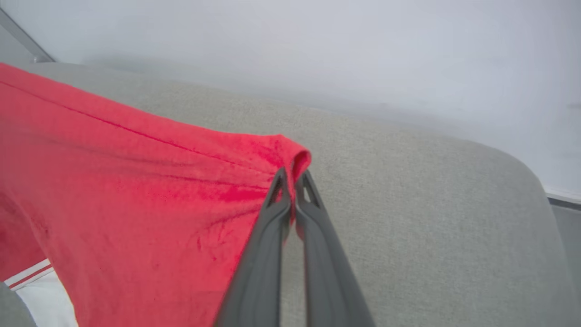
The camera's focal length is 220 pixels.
Can you tell how far pixel (381, 84) is from the camera?
A) 47 cm
B) 17 cm
C) 33 cm
D) 24 cm
Answer:
A) 47 cm
What's the depth to pixel (440, 292)?
A) 12 cm
B) 25 cm
C) 52 cm
Answer:
B) 25 cm
Please determine whether pixel (379, 190) is closer to the camera than pixel (377, 50).
A) No
B) Yes
Answer:
B) Yes
Estimate the distance from the camera to pixel (352, 159).
A) 69 cm
B) 48 cm
C) 33 cm
Answer:
C) 33 cm
